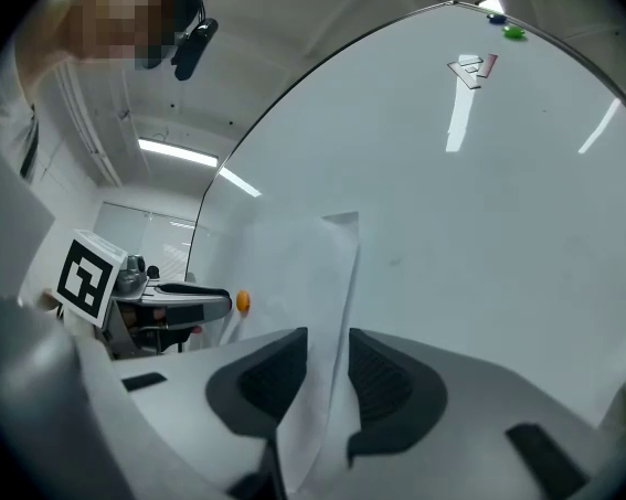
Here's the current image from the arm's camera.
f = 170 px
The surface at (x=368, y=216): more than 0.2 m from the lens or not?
No
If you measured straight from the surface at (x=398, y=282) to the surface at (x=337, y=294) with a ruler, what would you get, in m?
About 0.046 m
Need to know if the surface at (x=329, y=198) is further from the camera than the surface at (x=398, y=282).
Yes
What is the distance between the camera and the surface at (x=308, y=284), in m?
About 0.142 m
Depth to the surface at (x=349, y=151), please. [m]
About 0.144 m
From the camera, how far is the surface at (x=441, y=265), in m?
About 0.077 m
